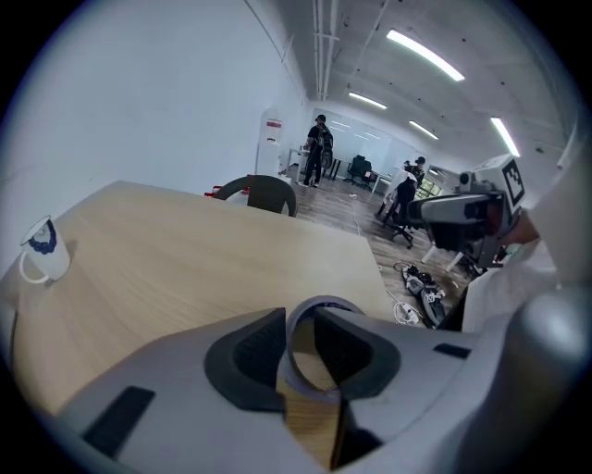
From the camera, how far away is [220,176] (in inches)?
45.46

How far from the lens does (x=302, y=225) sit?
0.32 m

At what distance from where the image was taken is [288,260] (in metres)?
0.22

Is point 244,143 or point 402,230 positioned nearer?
point 244,143

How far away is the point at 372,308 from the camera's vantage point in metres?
0.18

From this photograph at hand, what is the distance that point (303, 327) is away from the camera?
15.2 centimetres

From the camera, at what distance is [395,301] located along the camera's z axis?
111.8 centimetres

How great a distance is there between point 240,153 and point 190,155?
76.9cm

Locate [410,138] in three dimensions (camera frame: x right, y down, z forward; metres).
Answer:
(4.125, -3.664, 3.616)

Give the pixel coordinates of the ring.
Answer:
(324, 303)

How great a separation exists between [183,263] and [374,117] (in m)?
5.99

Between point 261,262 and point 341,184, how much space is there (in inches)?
183.88

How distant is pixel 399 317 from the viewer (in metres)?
0.98

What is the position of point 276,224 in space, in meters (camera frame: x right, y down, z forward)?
(-0.047, -0.029, 0.294)

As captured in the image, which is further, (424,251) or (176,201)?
(424,251)

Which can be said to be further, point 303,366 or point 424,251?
point 424,251

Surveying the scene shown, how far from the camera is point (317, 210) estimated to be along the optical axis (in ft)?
7.59

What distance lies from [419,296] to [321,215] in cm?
173.3
